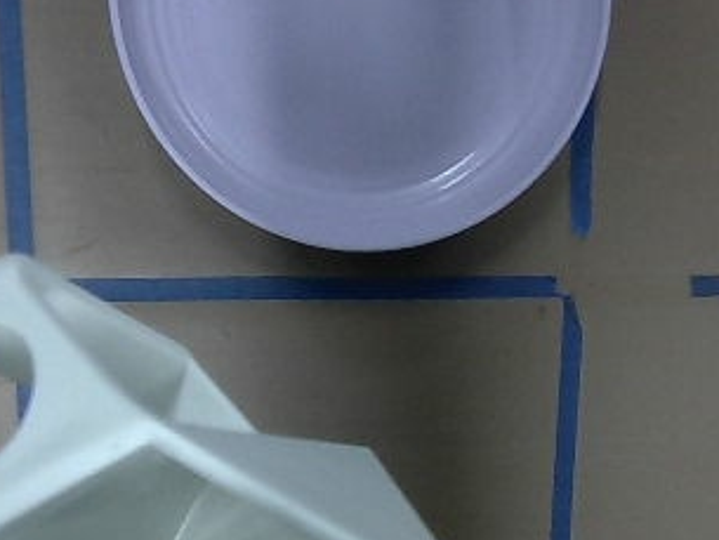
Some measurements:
Camera distance of point <182, 213> (cm)?
Answer: 46.4
Say the depth of point <621, 274>. I need it in cm.
Answer: 49.4
In the actual world, point <182, 213> is how far from point <361, 519> (cm)?
Answer: 32.6
Find the distance between point <361, 519> and the camera. I need it in cm.
Answer: 15.2
Point <74, 137>: less than 30 cm from camera?
Answer: no
Is the separation between point <451, 536> and the camera under 120 cm?
Answer: yes
How far is point <380, 8> from me, looking through this camera (cm)?
Answer: 45.8
